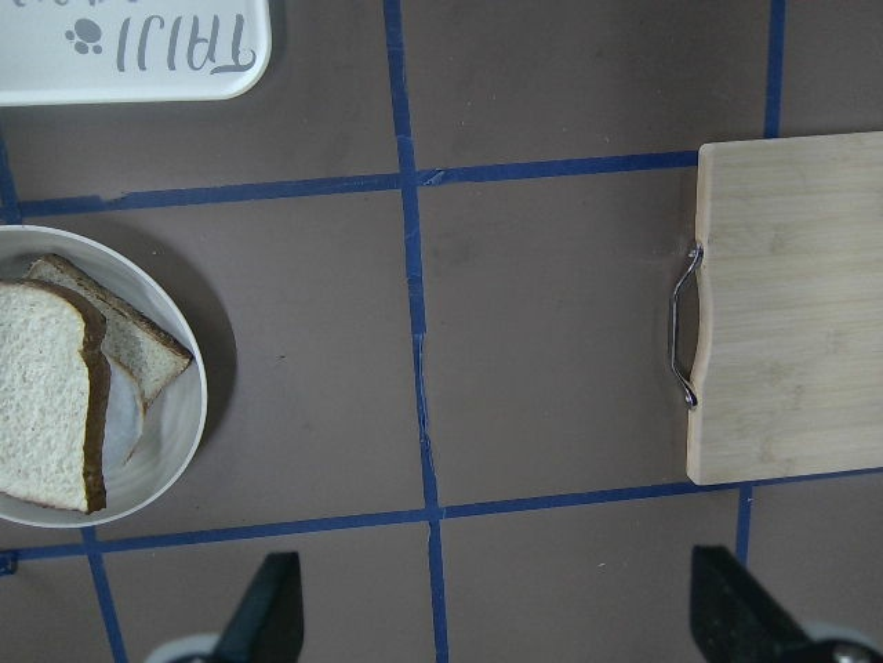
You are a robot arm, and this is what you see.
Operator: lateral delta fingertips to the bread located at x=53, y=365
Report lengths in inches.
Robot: left 10 inches
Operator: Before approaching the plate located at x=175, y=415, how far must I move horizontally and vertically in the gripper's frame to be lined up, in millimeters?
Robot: left 192 millimeters and down 27 millimeters
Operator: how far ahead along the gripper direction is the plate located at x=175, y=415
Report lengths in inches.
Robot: 10 inches
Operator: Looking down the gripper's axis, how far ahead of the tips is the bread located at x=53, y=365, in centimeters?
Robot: 22 centimeters
